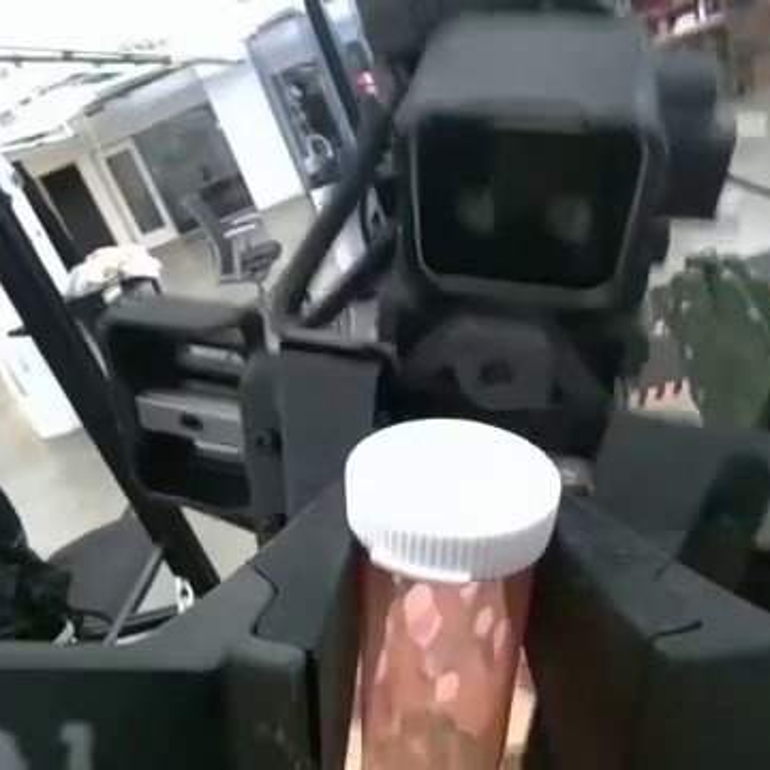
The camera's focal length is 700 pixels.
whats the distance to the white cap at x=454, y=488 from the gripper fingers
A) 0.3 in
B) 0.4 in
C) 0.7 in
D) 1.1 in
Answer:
D)
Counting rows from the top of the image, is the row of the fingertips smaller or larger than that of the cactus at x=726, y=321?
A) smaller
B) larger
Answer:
B)
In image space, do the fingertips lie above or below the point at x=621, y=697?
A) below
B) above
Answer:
B)
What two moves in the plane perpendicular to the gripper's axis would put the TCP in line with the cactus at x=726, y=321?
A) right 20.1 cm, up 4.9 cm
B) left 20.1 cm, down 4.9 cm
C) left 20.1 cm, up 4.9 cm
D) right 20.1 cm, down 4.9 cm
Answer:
D)
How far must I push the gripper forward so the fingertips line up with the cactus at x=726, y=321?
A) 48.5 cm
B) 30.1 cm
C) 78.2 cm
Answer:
B)
